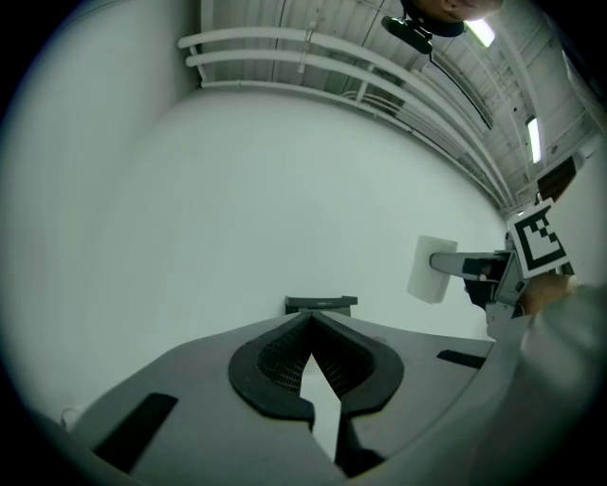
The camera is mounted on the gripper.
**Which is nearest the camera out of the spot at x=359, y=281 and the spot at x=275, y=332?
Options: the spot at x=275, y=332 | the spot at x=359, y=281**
the spot at x=275, y=332

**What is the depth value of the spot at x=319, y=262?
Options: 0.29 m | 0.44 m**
0.44 m

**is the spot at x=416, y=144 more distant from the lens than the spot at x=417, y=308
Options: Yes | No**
Yes

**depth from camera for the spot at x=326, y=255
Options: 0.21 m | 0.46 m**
0.46 m

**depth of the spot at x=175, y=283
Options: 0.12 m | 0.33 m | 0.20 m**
0.33 m

